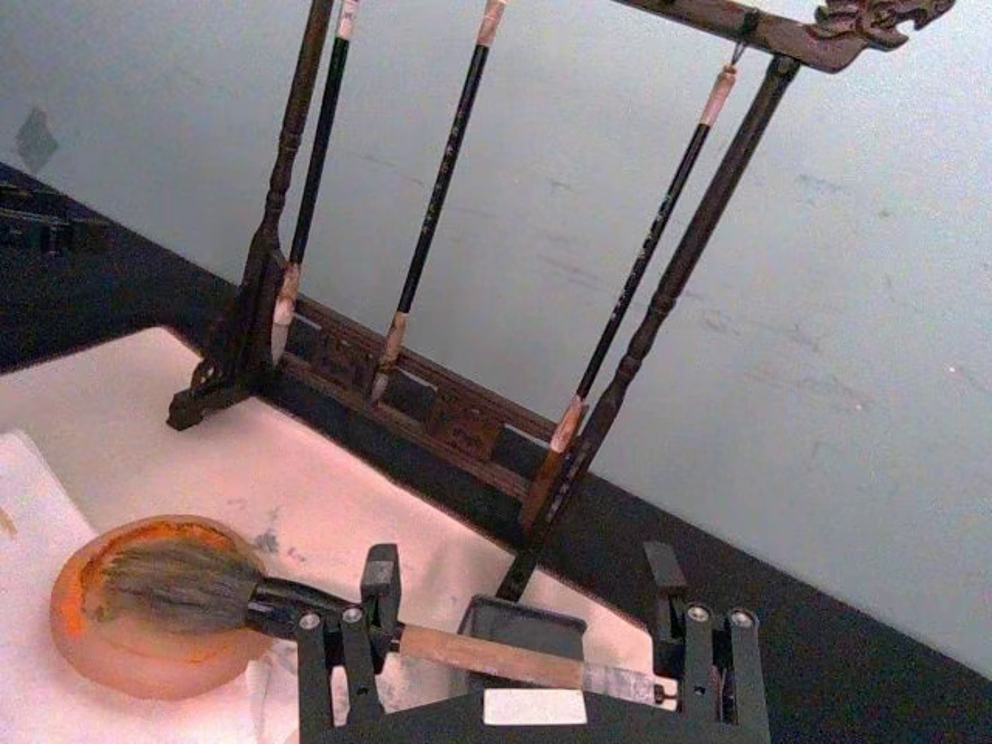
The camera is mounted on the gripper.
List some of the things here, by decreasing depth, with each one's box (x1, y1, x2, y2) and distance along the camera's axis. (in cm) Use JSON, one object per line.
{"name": "large calligraphy brush", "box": [101, 538, 657, 704], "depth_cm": 27.6}
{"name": "orange paint bowl", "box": [50, 515, 271, 699], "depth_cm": 26.3}

